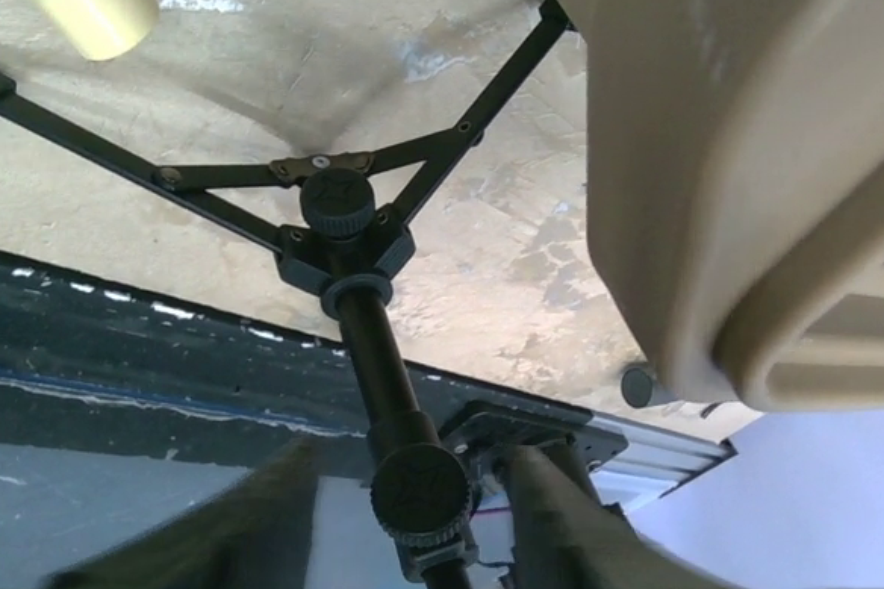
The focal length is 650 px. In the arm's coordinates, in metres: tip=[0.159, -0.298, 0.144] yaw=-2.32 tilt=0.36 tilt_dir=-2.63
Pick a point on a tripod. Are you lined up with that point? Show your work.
Tripod: at (339, 255)
Going straight down, the gripper lands at: (415, 451)
Error right in the picture ≈ 0.000 m
Error up in the picture ≈ -0.008 m (as if seen from straight overhead; perspective puts the point's pixel above the landing spot)
Picture right, in the arm's axes = (cos(yaw), sin(yaw)) = (cos(-2.32), sin(-2.32)) = (-0.681, -0.732)
Picture up, in the arm's axes = (-sin(yaw), cos(yaw)) = (0.732, -0.681)
Move = error right · picture right + error up · picture up = 0.000 · (-0.681, -0.732) + (-0.008) · (0.732, -0.681) = (-0.006, 0.005) m
New position = tip + move = (0.159, -0.298) + (-0.006, 0.005) = (0.153, -0.293) m
Distance to move = √((-0.006)² + 0.005²) = 0.008 m
Lined up (within 0.02 m)? 0.008 < 0.02, so yes
